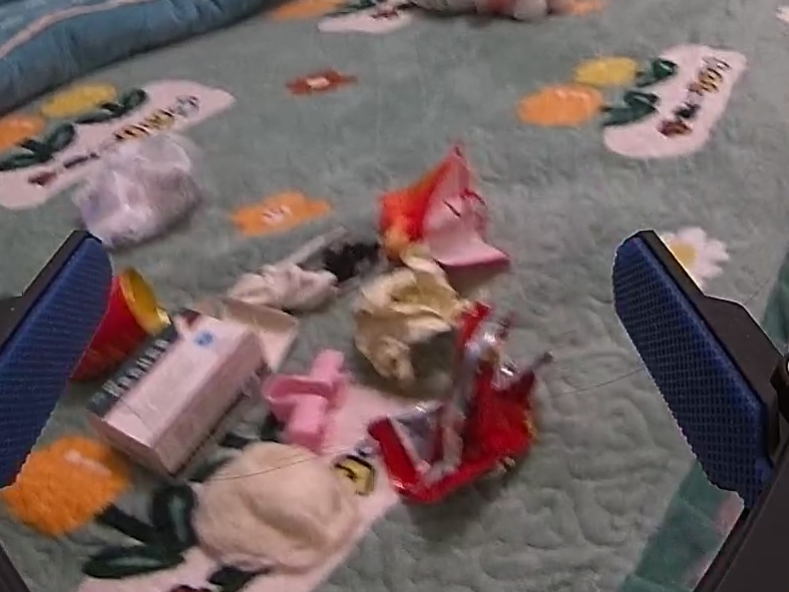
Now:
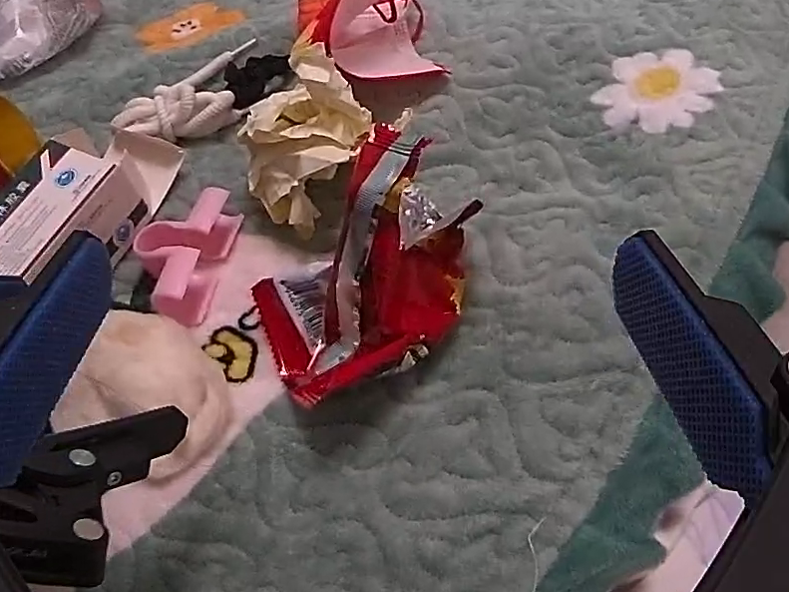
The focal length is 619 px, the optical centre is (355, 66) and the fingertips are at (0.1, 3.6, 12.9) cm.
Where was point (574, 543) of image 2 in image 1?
[626, 588]
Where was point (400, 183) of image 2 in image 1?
[494, 344]
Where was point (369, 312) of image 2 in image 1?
[470, 437]
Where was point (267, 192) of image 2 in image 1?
[378, 353]
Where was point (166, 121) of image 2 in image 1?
[277, 294]
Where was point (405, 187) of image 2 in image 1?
[497, 346]
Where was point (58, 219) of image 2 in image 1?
[202, 372]
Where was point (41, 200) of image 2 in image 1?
[184, 356]
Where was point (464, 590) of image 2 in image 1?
out of view
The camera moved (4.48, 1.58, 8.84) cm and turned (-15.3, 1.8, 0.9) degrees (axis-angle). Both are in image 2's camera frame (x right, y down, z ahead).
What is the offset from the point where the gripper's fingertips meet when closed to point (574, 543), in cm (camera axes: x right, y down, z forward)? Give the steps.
Match in image 1: (626, 588)
Lens distortion: too large to triangulate
Depth by eye ≈ 14.8 cm
Right of the camera ≈ 7.2 cm
Down from the camera ≈ 15.6 cm
Offset = (right, down, depth) - fingertips = (7.2, 15.6, 14.8) - (0.1, 3.6, 12.9) = (7.1, 12.0, 1.9) cm
Would closing now pinch that exact spot? no
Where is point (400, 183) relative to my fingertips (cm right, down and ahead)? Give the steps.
Match in image 1: (494, 344)
Lens distortion: too large to triangulate
Depth by eye ≈ 21.6 cm
Right of the camera = (x - centre x) × depth / focal length = (400 - 355) × 21.6 / 619 = 1.6 cm
Down from the camera = (y - centre y) × depth / focal length = (183 - 66) × 21.6 / 619 = 4.1 cm
Offset = (right, down, depth) - fingertips = (1.6, 4.1, 21.6) - (0.1, 3.6, 12.9) = (1.5, 0.5, 8.7) cm
Would closing now pinch that exact spot? no
